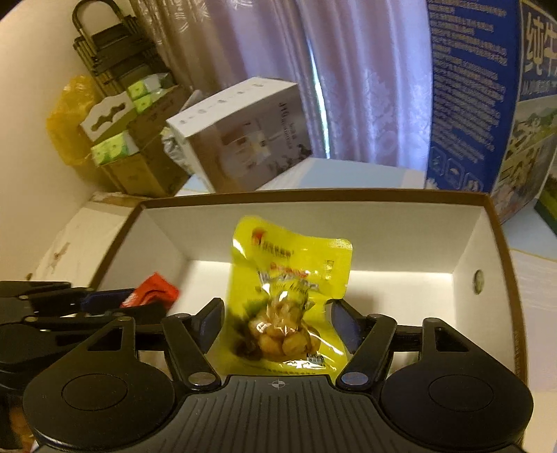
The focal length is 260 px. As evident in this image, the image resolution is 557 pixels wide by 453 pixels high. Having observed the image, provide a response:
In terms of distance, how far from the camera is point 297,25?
2.743ft

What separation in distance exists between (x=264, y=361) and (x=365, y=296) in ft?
0.524

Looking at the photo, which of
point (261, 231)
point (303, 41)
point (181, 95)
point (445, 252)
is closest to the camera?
point (261, 231)

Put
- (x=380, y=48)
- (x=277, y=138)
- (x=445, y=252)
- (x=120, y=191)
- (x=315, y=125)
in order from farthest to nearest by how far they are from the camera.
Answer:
(x=315, y=125) > (x=120, y=191) > (x=380, y=48) > (x=277, y=138) > (x=445, y=252)

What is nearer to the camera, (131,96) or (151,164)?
(151,164)

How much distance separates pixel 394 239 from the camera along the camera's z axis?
0.703 ft

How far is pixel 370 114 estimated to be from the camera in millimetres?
1088

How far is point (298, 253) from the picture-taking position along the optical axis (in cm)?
15.4

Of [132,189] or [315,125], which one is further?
[315,125]

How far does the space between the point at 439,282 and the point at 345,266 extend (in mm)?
159

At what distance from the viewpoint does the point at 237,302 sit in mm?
139

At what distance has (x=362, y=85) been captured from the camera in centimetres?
99.1

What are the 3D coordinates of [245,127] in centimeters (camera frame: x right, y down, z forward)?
(-4.5, -15.4, 32.9)

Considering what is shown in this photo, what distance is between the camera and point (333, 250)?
0.502ft

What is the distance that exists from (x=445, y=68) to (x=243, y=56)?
128.4 cm

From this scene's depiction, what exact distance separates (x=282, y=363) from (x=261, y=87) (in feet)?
1.226

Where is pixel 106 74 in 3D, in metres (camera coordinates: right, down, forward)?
(-0.993, -0.961, 1.024)

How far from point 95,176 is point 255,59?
3.558 feet

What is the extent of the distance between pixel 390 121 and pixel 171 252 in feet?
3.865

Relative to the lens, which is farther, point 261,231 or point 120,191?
point 120,191

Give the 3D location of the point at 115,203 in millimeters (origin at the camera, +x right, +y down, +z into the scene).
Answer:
(-816, -189, 1110)

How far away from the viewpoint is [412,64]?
31.69 inches

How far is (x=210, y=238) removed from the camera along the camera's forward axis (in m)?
0.284
